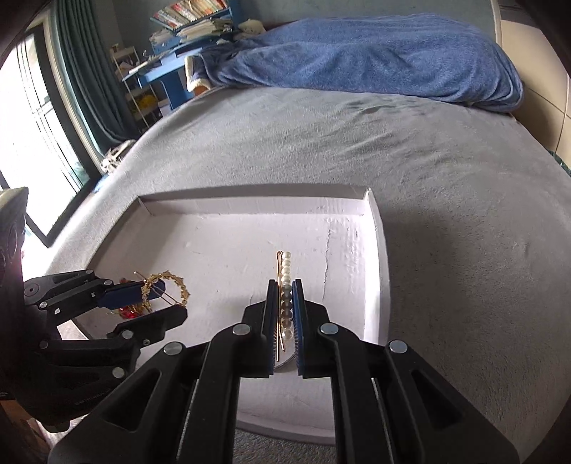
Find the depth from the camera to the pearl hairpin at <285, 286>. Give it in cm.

12.5 cm

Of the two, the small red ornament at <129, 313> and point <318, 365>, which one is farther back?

The small red ornament at <129, 313>

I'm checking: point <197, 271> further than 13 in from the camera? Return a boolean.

False

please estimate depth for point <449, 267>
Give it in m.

0.153 m

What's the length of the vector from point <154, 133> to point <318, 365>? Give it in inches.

26.5 in

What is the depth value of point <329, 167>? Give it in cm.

27.9 cm

